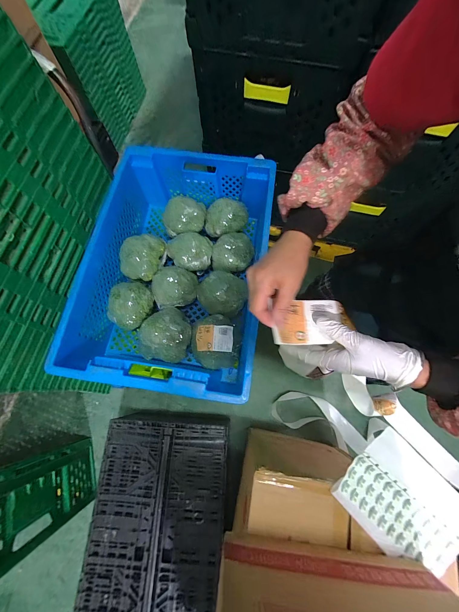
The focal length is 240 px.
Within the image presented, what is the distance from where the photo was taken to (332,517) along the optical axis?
1.476ft

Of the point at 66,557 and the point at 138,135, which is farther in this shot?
the point at 138,135

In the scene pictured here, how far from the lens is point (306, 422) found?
933 millimetres

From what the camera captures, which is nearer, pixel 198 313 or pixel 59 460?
pixel 198 313

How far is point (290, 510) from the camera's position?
0.451 metres

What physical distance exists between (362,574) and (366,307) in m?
0.490

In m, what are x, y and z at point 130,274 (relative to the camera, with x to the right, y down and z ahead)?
(-0.257, -0.081, 0.618)

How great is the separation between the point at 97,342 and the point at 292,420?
30.33 inches

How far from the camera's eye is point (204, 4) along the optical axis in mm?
481

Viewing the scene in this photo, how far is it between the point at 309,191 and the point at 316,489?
1.720 ft

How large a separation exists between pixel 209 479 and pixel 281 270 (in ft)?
2.432

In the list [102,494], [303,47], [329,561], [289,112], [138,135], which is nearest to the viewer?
[329,561]

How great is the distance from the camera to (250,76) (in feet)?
1.941

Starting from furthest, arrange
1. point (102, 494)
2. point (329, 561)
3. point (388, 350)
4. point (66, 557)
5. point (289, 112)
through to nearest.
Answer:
point (66, 557), point (102, 494), point (289, 112), point (329, 561), point (388, 350)

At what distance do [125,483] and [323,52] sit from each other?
48.01 inches

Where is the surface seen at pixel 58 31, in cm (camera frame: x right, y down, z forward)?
(-76.2, -122.1, 105.8)

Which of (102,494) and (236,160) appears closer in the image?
(236,160)

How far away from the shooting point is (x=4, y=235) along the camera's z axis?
0.439 metres

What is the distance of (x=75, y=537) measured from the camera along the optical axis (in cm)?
85.8

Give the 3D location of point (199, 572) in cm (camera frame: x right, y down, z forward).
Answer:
(-8.3, 73.8, 65.8)

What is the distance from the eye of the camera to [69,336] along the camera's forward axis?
0.526 m

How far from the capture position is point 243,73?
589 millimetres

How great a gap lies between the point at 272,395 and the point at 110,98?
69.99 inches
